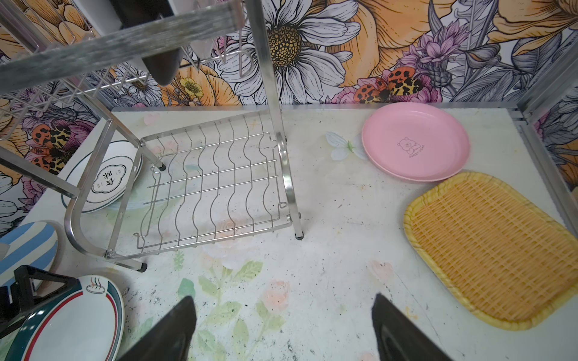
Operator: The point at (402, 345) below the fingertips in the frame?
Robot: Yes.
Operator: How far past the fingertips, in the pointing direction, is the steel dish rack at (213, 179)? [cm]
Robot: 36.6 cm or so.
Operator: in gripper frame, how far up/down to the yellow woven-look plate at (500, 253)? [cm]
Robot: It's 12.9 cm down in the gripper's frame.
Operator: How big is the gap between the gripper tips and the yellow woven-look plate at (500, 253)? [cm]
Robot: About 39.4 cm straight-line.
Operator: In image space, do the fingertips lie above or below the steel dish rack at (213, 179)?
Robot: In the image, the fingertips are below the steel dish rack at (213, 179).
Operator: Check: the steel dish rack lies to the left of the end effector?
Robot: yes
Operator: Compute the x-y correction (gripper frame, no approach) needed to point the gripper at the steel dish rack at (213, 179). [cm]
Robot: The gripper should go 15.5 cm left and 10.0 cm down.
